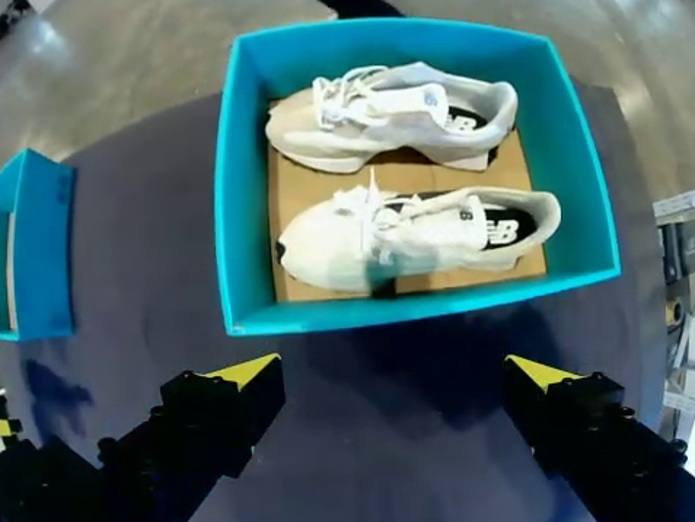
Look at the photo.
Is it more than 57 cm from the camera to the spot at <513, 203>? no
